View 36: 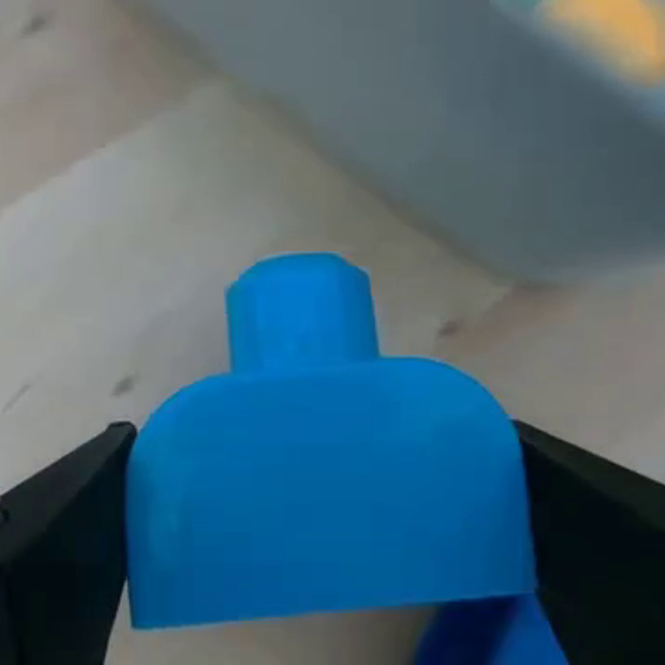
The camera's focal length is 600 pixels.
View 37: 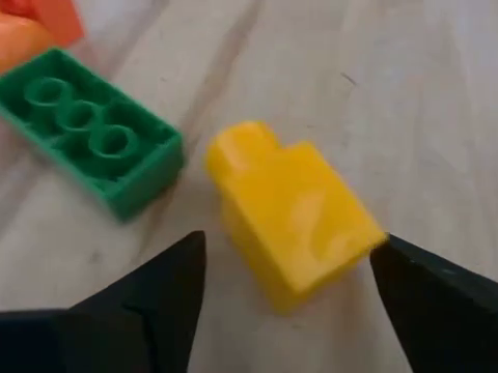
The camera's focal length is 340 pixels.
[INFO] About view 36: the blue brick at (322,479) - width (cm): 5.8
